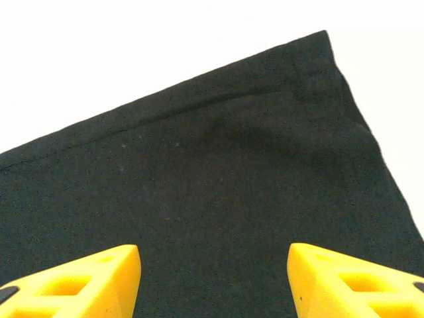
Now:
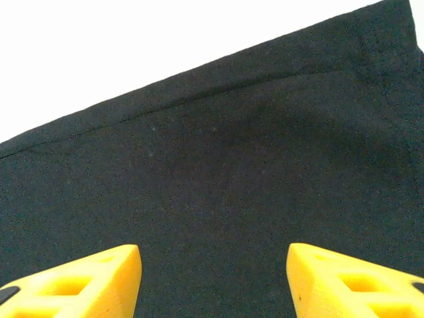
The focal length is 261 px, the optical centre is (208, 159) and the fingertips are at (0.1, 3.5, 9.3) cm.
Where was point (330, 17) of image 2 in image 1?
[270, 48]
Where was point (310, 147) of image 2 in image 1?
[258, 156]
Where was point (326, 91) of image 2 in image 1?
[269, 109]
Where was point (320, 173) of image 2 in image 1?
[267, 178]
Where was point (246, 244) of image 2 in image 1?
[215, 244]
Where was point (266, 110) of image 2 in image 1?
[220, 126]
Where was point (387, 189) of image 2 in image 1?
[323, 190]
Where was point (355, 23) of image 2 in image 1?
[289, 52]
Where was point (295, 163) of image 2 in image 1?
[247, 171]
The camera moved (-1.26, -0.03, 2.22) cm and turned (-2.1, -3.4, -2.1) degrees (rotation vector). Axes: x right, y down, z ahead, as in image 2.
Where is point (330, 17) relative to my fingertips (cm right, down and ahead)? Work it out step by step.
In image 1: (270, 48)
Lens distortion: small
Without the rotation = (270, 48) rotated by (2.1, 3.4, 2.1) degrees = (292, 37)
Parallax in x = 292 - 330 = -38 px
Pixels from centre = 292 - 208 = 84 px
Depth = (focal length * move right - pixels from centre * move ahead) / parallax = (261 * (-1.26) - 84 * 2.22) / (-38) = (-328.86 - 186.48) / (-38) = -515.34 / (-38) = 13.6 cm
Right of the camera = (x - centre x) * depth / focal length = (330 - 208) * 13.6 / 261 = 6.4 cm
Down from the camera = (y - centre y) * depth / focal length = (17 - 159) * 13.6 / 261 = -7.4 cm
Offset = (right, down, depth) - fingertips = (6.4, -7.4, 13.6) - (0.1, 3.5, 9.3) = (6.3, -10.9, 4.3) cm
Between the fingers? no
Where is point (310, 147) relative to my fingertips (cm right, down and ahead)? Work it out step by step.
In image 1: (258, 156)
Lens distortion: small
Without the rotation = (258, 156) rotated by (2.1, 3.4, 2.1) degrees = (275, 148)
Parallax in x = 275 - 310 = -35 px
Pixels from centre = 275 - 208 = 67 px
Depth = (focal length * move right - pixels from centre * move ahead) / parallax = (261 * (-1.26) - 67 * 2.22) / (-35) = (-328.86 - 148.74) / (-35) = -477.6 / (-35) = 13.6 cm
Right of the camera = (x - centre x) * depth / focal length = (310 - 208) * 13.6 / 261 = 5.3 cm
Down from the camera = (y - centre y) * depth / focal length = (147 - 159) * 13.6 / 261 = -0.6 cm
Offset = (right, down, depth) - fingertips = (5.3, -0.6, 13.6) - (0.1, 3.5, 9.3) = (5.2, -4.1, 4.3) cm
Between the fingers? no
